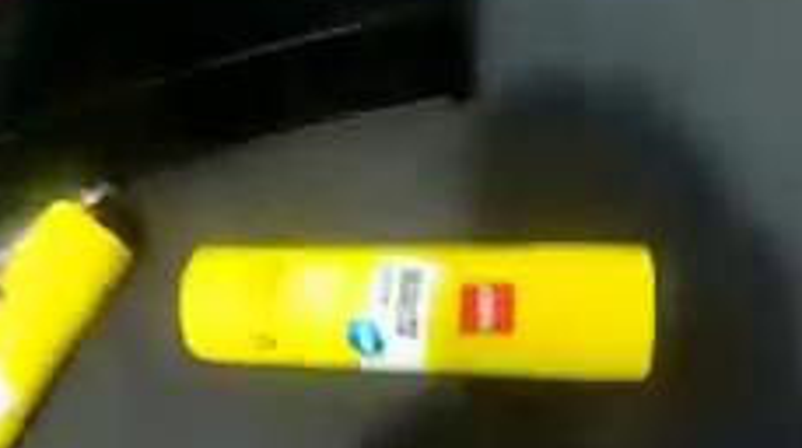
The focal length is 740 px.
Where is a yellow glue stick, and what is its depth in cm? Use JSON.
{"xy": [544, 313], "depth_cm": 15.6}
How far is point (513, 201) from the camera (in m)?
0.20
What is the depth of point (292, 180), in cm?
21.4
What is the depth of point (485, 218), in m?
0.20
